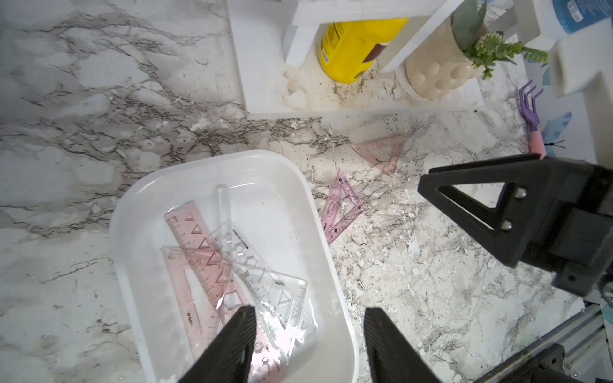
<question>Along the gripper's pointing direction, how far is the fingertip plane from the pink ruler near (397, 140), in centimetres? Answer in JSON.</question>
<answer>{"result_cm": 29.4}</answer>
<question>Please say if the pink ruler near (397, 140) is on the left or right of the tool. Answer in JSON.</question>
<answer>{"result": "right"}</answer>
